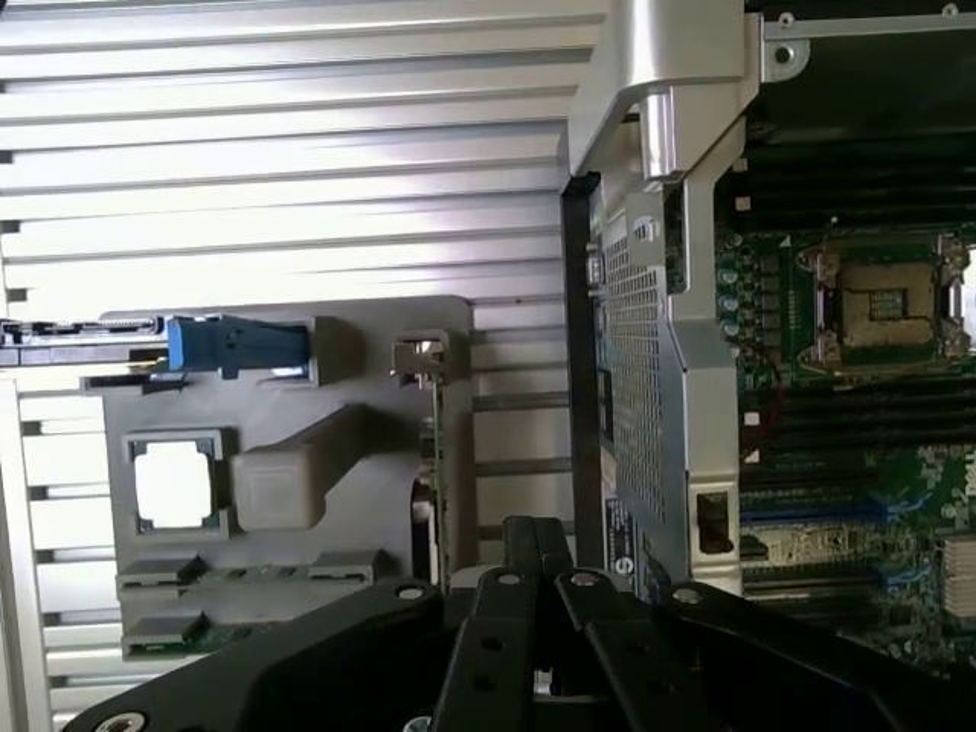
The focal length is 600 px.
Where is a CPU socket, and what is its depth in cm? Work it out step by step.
Pixel: (886, 290)
Opposite edges: (815, 305), (959, 305)
Apparent size = 959 - 815 = 144 px
True size ≈ 8.1 cm
Distance from the camera = focal length * true size / apparent size = 600 * 8.1 / 144 = 33.8 cm
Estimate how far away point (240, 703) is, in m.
0.074
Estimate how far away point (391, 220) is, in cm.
35.6
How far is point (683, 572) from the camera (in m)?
0.197
